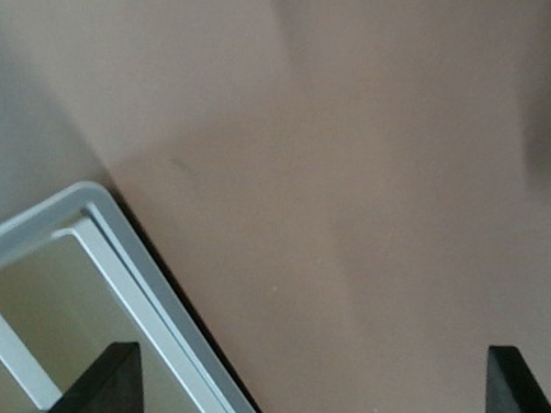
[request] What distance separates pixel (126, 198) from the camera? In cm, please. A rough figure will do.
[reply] 37 centimetres
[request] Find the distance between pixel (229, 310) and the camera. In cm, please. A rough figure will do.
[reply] 36 centimetres
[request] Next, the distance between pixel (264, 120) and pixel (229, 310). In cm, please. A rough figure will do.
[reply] 15 centimetres
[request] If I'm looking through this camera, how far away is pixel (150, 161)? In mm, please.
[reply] 323 millimetres
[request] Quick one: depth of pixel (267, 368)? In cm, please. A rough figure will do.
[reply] 37 centimetres
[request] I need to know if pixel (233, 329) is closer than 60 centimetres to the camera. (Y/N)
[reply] Y
